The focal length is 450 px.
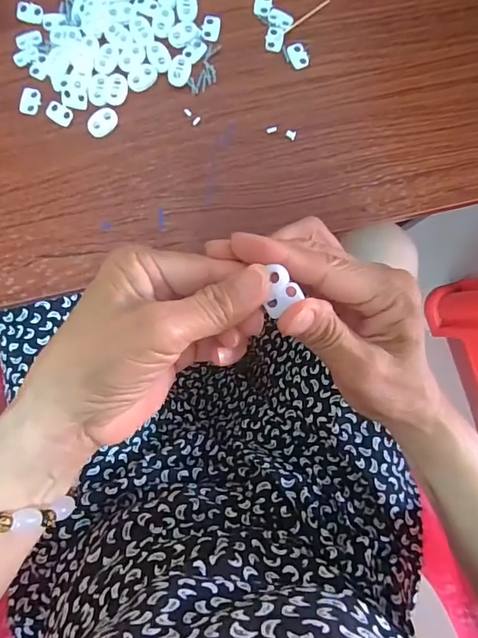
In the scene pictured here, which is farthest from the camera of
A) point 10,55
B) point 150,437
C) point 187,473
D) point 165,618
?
point 150,437

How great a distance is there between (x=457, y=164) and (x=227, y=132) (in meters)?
0.176

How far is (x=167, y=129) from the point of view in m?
0.337

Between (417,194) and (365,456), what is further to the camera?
(365,456)

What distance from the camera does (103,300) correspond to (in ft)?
0.638

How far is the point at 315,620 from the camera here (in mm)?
214

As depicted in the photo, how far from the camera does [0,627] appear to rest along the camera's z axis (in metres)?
0.415

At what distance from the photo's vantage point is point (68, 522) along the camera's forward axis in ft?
1.342

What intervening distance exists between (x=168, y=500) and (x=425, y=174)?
1.077ft

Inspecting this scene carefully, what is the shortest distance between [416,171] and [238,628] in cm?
31.7

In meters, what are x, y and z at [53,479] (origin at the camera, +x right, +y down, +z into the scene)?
(-0.084, 0.073, 0.206)

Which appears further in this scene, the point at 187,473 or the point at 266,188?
the point at 187,473

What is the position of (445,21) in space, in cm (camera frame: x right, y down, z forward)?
(15.9, -22.8, 34.8)

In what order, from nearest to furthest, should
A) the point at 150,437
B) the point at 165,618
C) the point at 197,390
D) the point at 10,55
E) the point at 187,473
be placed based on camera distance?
the point at 165,618 < the point at 10,55 < the point at 187,473 < the point at 150,437 < the point at 197,390

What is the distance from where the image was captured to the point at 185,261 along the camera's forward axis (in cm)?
21.6

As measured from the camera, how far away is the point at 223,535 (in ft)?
1.091

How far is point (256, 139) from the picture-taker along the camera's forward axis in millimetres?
339

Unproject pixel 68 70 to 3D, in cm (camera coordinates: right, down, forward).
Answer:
(-12.4, -18.0, 32.9)

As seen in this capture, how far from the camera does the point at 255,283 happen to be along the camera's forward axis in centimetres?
20.5

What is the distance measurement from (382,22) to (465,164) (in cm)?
12.6

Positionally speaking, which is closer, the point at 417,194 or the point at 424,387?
the point at 424,387

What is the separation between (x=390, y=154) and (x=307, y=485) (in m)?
0.285

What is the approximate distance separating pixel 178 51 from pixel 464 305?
63.4 cm
